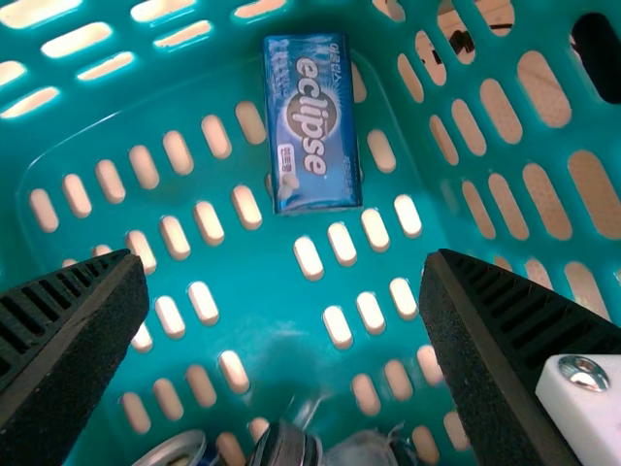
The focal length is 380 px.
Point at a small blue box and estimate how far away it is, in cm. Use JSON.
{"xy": [309, 87], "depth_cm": 16.5}
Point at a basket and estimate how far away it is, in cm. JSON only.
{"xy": [132, 131], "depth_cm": 18.4}
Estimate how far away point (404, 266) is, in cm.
19.1
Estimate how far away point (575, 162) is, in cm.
10.4
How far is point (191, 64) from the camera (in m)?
0.17
